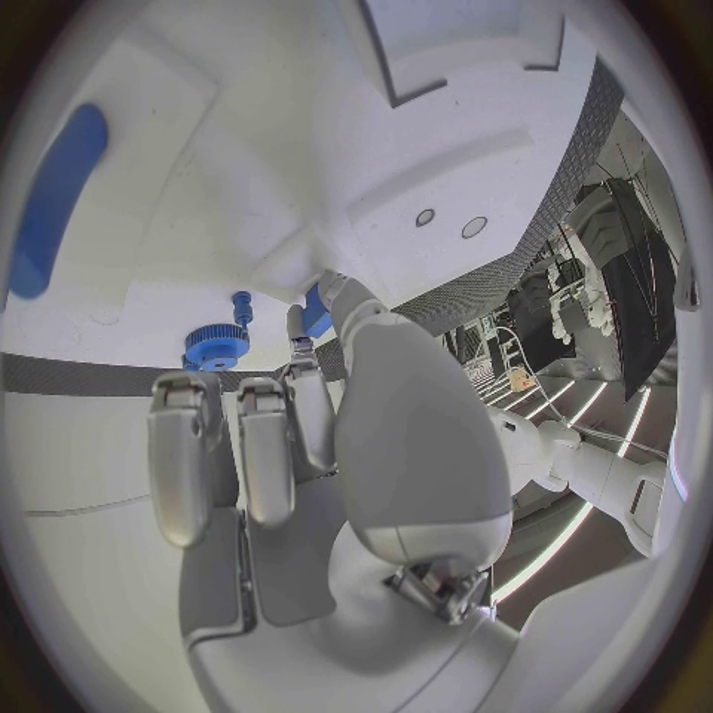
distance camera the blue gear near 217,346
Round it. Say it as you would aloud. fifteen centimetres
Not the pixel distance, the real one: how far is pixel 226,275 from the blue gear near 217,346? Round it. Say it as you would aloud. seven centimetres
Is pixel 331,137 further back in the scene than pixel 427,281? no
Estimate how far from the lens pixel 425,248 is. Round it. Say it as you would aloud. fourteen centimetres
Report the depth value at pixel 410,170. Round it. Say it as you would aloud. eight centimetres
